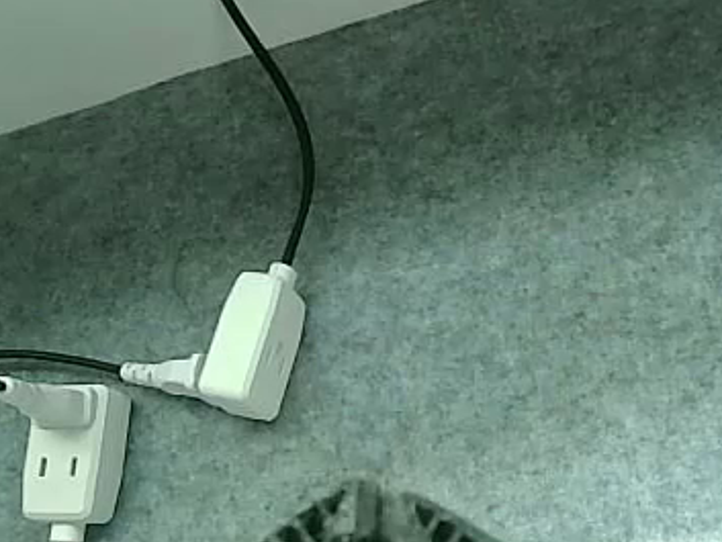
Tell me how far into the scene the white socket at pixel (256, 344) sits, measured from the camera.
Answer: Roughly 33 cm.
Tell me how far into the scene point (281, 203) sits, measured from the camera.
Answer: Roughly 39 cm.
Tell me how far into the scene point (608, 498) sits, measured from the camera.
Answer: Roughly 30 cm.
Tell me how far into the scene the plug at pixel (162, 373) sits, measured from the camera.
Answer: Roughly 34 cm.
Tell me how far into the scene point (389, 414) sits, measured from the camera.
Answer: Roughly 33 cm.
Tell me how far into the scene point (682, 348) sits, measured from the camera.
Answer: Roughly 32 cm.
